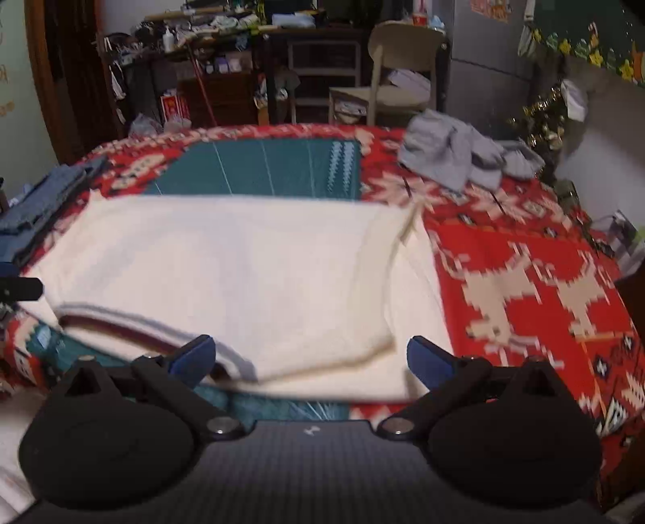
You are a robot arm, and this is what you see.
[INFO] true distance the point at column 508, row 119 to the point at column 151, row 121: 94.7 inches
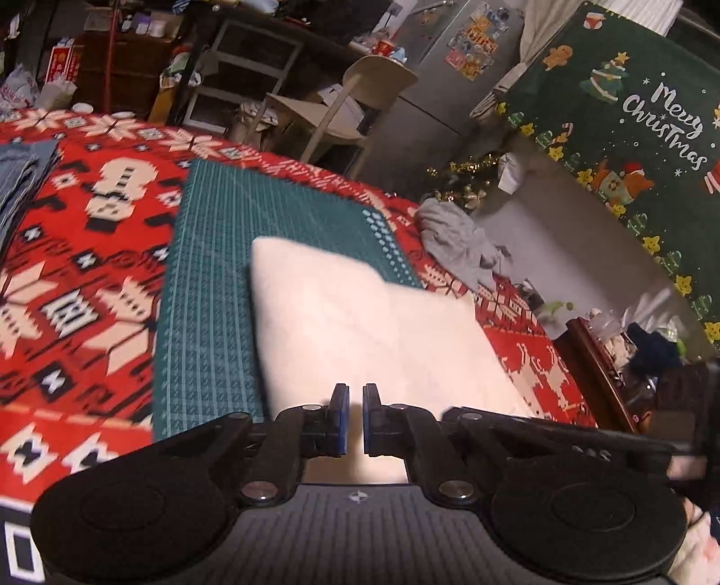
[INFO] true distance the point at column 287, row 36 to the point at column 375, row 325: 69.8 inches
